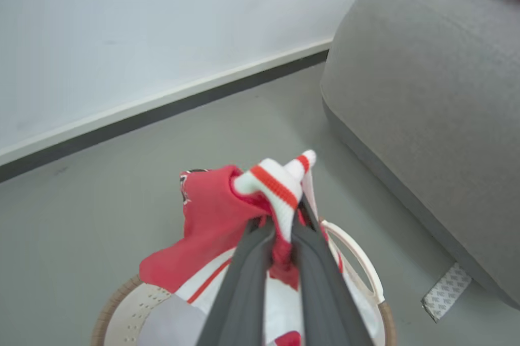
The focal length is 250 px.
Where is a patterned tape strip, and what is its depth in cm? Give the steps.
Location: (446, 292)
Endpoints: (436, 283), (455, 300)
Size in pixels = √((455 − 436)² + (300 − 283)²) = 25 px
Actual size ≈ 4.4 cm
Distance = focal length × actual size / size in pixels = 250 × 4.4 / 25 = 44.0 cm
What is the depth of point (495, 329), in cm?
42.2
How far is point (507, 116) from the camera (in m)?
0.27
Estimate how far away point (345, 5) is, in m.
0.64
